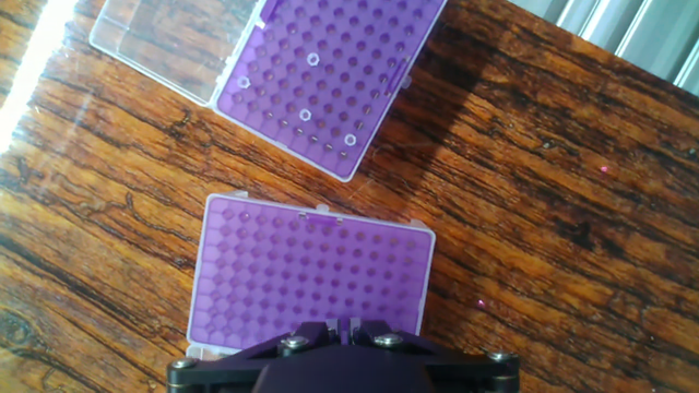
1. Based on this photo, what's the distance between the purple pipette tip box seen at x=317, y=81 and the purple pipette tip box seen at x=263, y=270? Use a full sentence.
The straight-line distance between the purple pipette tip box seen at x=317, y=81 and the purple pipette tip box seen at x=263, y=270 is 10.3cm.
